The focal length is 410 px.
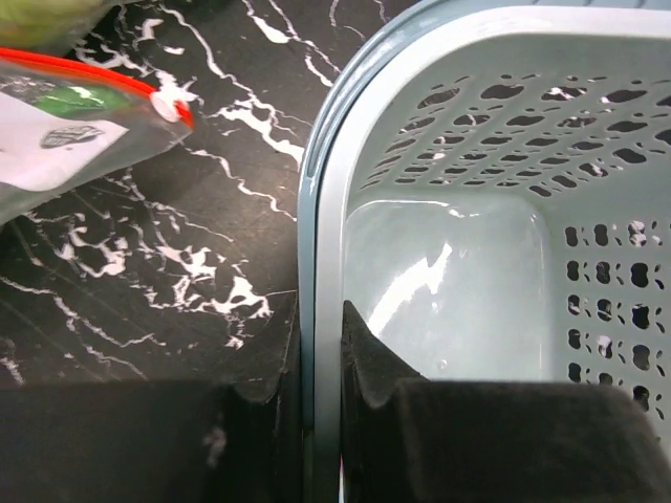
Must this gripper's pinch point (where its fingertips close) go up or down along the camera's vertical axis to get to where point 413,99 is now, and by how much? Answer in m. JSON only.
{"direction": "up", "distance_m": 0.065}

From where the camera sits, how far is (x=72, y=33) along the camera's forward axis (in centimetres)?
22.2

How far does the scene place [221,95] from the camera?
10.47 inches

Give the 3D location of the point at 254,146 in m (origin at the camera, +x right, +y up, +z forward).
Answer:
(-0.048, 0.071, 0.268)

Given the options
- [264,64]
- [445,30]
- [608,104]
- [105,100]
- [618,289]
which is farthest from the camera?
[264,64]

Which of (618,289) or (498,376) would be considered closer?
(618,289)

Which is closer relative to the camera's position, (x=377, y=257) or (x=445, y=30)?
(x=445, y=30)

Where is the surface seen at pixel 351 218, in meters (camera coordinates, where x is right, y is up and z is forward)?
(0.015, 0.023, 0.267)

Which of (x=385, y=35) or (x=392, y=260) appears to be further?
(x=392, y=260)

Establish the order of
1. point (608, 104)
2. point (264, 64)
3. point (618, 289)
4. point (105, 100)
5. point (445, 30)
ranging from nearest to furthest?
point (445, 30), point (608, 104), point (105, 100), point (618, 289), point (264, 64)

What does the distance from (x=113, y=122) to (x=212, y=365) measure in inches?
6.20

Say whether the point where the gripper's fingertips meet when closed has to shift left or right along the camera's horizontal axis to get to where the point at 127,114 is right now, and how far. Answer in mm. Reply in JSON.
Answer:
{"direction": "left", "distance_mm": 94}

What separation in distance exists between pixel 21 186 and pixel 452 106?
0.546 feet

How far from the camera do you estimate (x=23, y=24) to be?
7.89 inches

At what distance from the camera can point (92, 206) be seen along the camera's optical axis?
0.259m

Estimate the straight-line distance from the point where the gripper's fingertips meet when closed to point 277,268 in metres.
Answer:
0.126

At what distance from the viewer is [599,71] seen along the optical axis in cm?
12.3

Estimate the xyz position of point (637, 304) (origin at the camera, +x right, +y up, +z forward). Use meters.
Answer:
(0.168, -0.027, 0.220)

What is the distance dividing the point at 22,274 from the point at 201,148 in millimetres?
138

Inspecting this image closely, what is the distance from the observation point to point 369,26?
274 mm

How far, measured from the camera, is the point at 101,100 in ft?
0.667

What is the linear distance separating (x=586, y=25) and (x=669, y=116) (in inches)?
3.34

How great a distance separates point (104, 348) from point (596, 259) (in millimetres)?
312

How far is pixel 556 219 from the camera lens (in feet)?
0.891

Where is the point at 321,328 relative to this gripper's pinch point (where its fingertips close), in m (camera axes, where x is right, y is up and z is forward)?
(0.000, 0.000, -0.045)

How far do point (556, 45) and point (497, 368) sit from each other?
8.90 inches

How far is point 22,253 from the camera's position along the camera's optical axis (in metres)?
0.255
